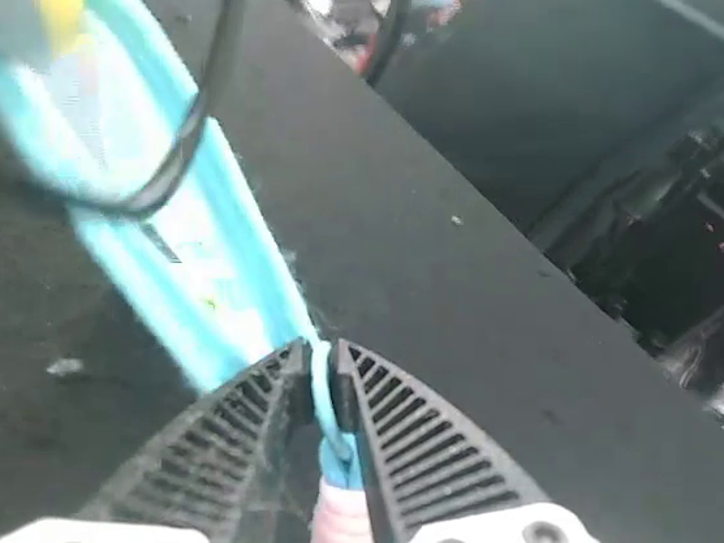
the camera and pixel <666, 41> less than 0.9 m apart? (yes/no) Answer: Yes.
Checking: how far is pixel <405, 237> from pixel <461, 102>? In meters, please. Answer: 0.340 m.
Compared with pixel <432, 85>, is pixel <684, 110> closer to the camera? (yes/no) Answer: Yes.
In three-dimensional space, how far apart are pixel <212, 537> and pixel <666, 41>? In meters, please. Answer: 0.640 m.
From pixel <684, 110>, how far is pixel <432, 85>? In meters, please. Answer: 0.279 m.
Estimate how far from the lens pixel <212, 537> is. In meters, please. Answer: 0.079 m.
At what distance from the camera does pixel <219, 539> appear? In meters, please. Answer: 0.079 m.
